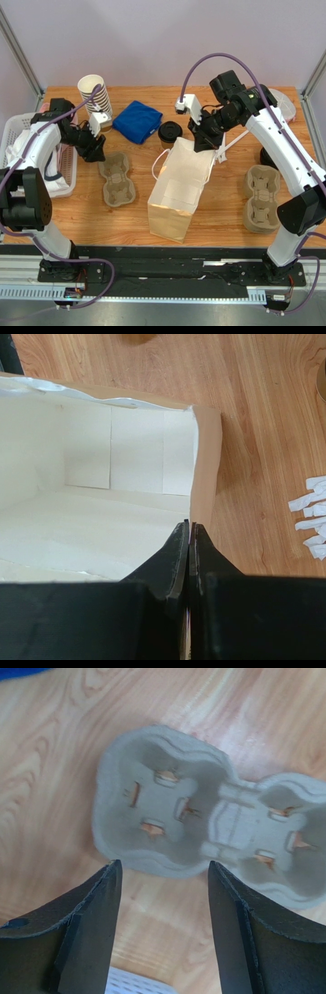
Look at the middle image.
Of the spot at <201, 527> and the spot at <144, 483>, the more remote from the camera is the spot at <144, 483>.
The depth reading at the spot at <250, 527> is 0.379 metres.
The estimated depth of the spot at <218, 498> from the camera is 0.381 metres.
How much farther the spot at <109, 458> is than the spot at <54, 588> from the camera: 0.354 metres.
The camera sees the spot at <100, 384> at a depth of 0.385 metres.
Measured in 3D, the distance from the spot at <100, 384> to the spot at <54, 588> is 0.389 metres.
